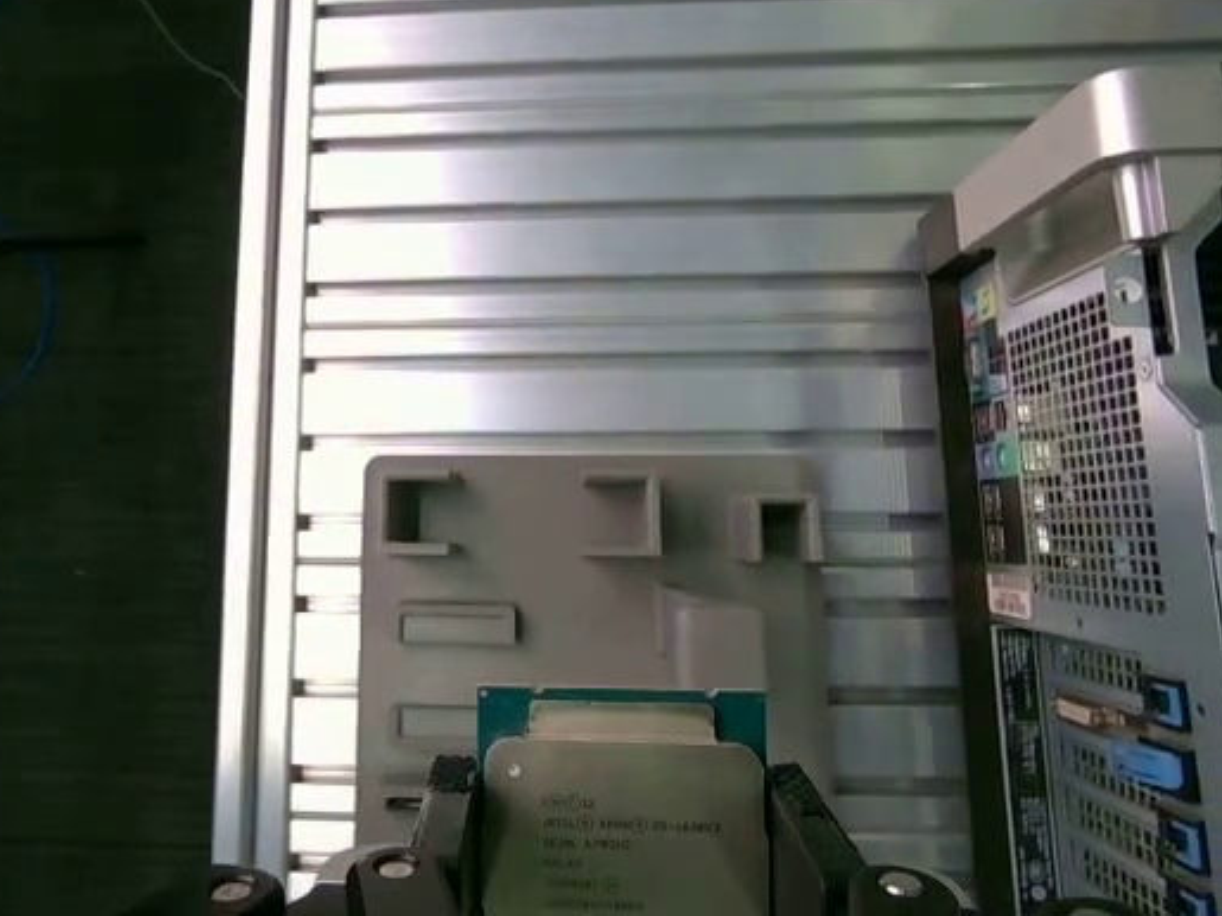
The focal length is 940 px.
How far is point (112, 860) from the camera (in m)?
1.229
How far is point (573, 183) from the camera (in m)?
0.490
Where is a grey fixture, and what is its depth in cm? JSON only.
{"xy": [527, 561], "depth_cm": 44.9}
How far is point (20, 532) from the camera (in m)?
1.330
